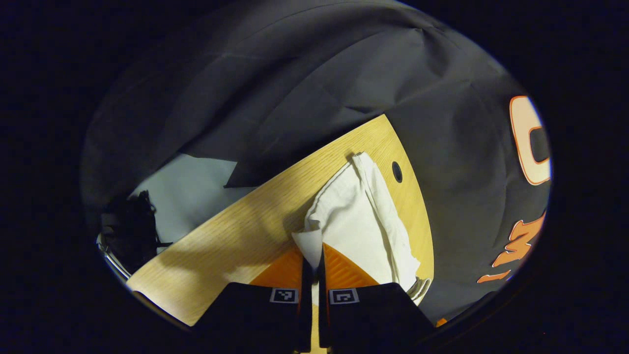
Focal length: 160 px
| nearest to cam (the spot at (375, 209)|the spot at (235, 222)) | the spot at (235, 222) |
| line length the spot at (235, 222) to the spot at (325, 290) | 9.1 cm |
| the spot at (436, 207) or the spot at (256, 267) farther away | the spot at (436, 207) |
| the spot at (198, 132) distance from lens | 42.1 cm |
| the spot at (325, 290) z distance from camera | 6.9 cm |
